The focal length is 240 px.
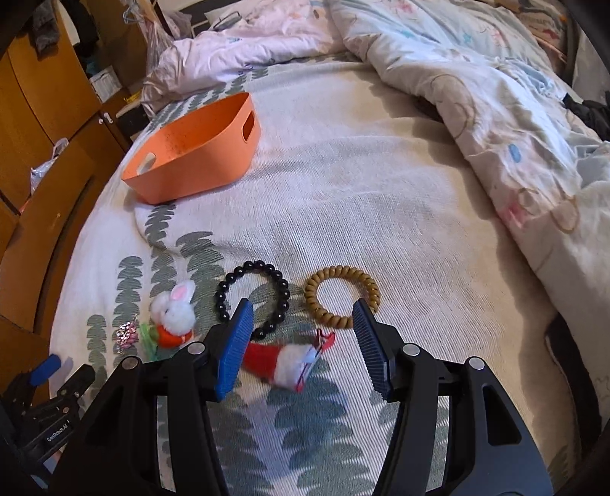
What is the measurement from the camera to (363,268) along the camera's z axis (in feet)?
0.601

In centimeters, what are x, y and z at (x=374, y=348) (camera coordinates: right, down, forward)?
(2.8, 3.9, 8.1)

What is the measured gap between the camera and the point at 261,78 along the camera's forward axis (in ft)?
1.484

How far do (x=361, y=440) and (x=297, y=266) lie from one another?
140mm

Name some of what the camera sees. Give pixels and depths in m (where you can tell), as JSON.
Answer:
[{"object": "rumpled duvet", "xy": [495, 114]}, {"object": "green clip", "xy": [146, 336], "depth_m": 0.184}, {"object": "white bunny clip", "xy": [174, 314], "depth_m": 0.160}, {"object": "tan coil bracelet", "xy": [341, 295]}, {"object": "black bead bracelet", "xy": [253, 298]}, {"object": "red Santa-hat clip", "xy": [282, 362], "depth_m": 0.125}]

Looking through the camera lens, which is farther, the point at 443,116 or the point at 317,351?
the point at 443,116

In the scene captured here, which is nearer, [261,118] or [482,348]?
[482,348]

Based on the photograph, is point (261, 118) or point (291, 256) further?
point (261, 118)

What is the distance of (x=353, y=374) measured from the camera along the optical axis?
135 millimetres

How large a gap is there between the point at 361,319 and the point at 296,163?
205 mm

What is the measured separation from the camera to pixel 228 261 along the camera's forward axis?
209mm

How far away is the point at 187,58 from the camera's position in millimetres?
475

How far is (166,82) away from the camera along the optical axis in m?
0.530

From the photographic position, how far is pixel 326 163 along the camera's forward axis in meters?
0.252

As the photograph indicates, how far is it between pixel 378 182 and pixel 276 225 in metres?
0.107

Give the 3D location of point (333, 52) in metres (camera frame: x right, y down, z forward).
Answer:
(0.095, -0.582, 0.536)

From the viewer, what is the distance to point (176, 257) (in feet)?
0.741

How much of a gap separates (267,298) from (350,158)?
0.173 m
